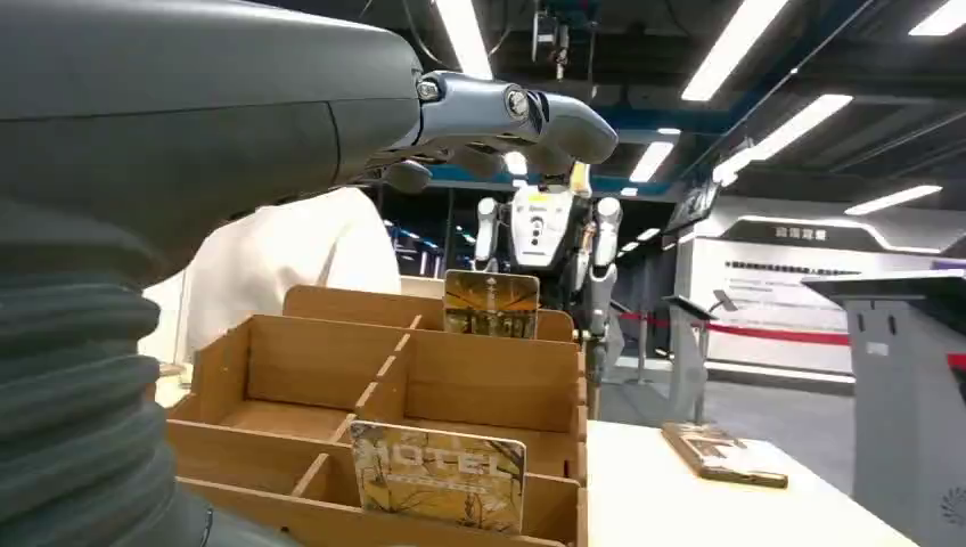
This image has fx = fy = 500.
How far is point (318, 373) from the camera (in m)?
0.29
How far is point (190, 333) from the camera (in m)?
0.79
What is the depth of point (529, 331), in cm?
27.8
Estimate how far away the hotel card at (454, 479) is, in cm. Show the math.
Actual size ~ 5.3 cm
Endpoints: (355, 467), (523, 488)
Apparent size = sqrt((523 - 355)**2 + (488 - 467)**2) = 169 px
Depth = focal length * actual size / apparent size = 500 * 5.3 / 169 = 15.7 cm
